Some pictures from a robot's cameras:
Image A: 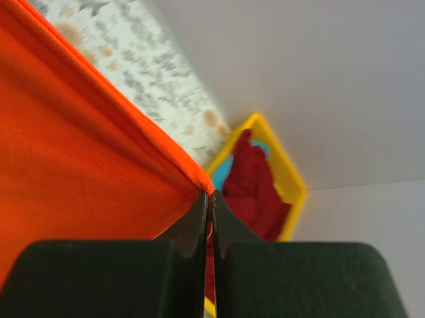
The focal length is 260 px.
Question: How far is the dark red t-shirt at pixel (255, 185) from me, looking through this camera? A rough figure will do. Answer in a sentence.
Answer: It's roughly 53 centimetres from the lens.

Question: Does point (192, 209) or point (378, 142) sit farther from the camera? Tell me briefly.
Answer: Looks like point (378, 142).

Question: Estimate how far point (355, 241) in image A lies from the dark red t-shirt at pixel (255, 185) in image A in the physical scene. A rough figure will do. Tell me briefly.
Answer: About 20 centimetres.

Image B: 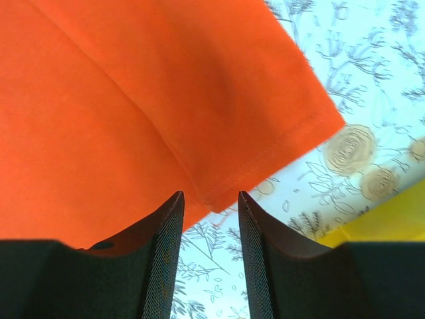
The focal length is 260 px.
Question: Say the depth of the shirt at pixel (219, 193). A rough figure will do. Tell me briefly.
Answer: Depth: 18 centimetres.

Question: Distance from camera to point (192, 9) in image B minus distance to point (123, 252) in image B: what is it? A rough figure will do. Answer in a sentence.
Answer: Point (192, 9) in image B sits 8 centimetres further back.

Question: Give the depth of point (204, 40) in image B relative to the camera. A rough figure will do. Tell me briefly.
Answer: About 15 centimetres from the camera.

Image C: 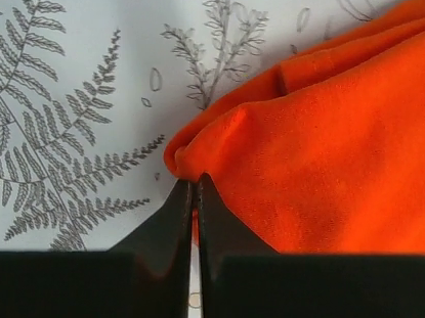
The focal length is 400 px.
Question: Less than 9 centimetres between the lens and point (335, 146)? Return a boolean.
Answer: false

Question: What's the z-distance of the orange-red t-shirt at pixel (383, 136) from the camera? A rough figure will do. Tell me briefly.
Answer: Approximately 15 centimetres.

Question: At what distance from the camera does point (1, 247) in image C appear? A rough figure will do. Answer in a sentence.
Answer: It's about 17 centimetres away.

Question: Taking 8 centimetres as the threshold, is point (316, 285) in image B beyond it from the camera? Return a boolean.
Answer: false

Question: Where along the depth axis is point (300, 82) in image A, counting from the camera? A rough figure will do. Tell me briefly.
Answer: Maybe 49 centimetres.

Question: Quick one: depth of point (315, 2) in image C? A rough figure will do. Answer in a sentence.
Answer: Point (315, 2) in image C sits about 15 centimetres away.

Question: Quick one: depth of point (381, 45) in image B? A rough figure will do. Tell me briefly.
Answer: Estimated at 16 centimetres.

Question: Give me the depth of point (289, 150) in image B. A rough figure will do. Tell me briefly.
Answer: About 17 centimetres from the camera.

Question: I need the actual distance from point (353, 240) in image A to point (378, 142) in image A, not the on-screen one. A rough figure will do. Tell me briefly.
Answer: Just about 19 centimetres.

